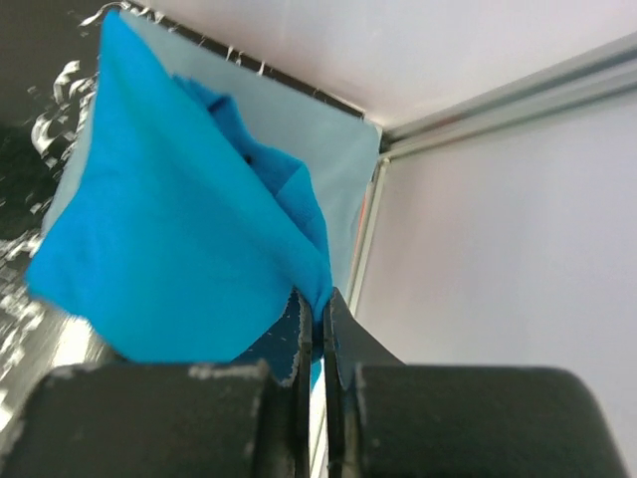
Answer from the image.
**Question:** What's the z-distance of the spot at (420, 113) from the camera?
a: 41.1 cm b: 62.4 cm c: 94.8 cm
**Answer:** a

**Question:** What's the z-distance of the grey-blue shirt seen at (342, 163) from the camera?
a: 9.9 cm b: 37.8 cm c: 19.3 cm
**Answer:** b

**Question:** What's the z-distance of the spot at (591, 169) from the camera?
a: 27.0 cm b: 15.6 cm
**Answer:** a

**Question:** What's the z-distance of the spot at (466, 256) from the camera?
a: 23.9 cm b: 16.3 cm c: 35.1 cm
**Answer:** c

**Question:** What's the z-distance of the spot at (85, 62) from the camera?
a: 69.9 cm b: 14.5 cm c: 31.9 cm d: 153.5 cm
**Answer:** c

